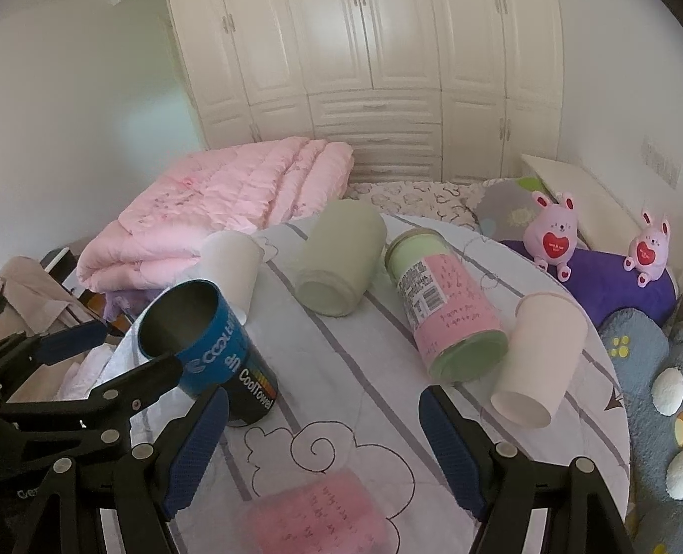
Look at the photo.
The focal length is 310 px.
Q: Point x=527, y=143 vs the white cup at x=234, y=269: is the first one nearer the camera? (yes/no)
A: No
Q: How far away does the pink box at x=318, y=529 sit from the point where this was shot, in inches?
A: 4.5
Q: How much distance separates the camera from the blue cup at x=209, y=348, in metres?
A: 0.159
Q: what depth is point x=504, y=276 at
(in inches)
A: 12.3
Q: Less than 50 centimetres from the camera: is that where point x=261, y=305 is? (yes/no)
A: Yes
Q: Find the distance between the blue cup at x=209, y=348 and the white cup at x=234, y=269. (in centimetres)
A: 14.5
